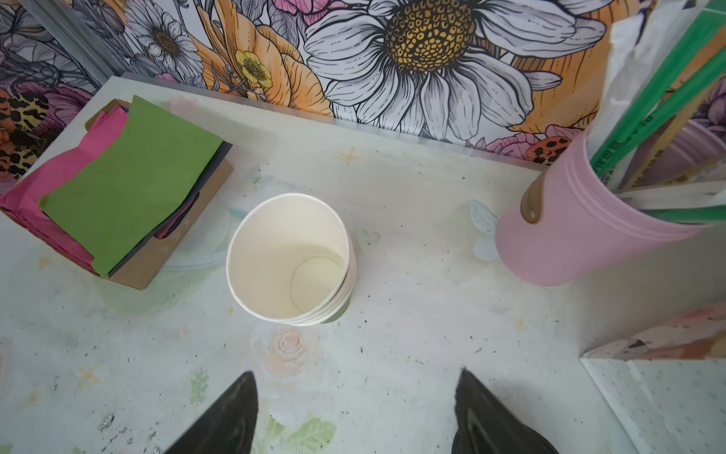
In camera coordinates, pixel x=185, y=124 has a depth of 35.2 centimetres.
The camera sees pixel x=180, y=306 at a depth of 33.2 centimetres.
Along the camera's viewing axis, pixel x=83, y=354 is 31.7 centimetres out.
The vector from pixel x=185, y=124 to pixel x=437, y=255 has a length of 38.3 centimetres.
Going straight from pixel x=64, y=414 to pixel x=180, y=306 covers 15.9 centimetres.
